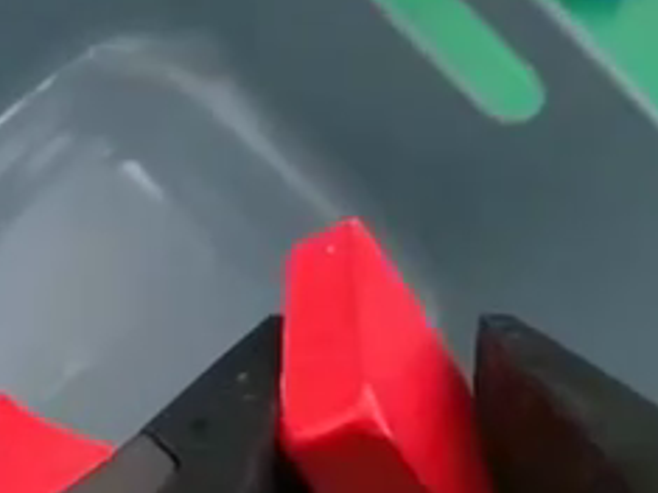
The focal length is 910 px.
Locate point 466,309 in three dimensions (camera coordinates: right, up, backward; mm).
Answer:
(32, -14, -213)

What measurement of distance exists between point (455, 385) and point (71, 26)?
0.129m

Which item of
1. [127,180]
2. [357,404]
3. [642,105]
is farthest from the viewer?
[127,180]

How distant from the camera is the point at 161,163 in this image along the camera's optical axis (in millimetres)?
205

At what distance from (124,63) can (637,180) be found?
11.4cm

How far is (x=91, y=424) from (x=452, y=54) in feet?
0.478

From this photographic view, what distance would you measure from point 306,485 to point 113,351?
11.7cm

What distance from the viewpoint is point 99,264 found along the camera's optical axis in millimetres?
193

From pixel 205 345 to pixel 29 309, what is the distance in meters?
0.038

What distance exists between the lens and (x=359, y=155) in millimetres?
209

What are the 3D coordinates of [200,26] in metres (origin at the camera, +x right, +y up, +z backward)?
(-0.029, 0.050, -0.203)

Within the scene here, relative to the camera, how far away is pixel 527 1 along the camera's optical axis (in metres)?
0.166

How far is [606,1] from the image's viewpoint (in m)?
0.296

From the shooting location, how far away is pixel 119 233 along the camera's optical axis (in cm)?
19.7

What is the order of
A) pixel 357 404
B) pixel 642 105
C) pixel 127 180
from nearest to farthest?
pixel 357 404, pixel 642 105, pixel 127 180

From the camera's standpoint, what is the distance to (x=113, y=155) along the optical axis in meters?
0.200

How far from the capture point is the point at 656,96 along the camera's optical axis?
0.292 m

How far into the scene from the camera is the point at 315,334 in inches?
3.55

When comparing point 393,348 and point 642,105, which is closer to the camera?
point 393,348

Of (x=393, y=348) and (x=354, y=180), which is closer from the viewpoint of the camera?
(x=393, y=348)

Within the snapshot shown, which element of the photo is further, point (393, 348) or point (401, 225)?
point (401, 225)

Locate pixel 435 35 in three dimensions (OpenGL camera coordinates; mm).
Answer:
(30, 61, -260)
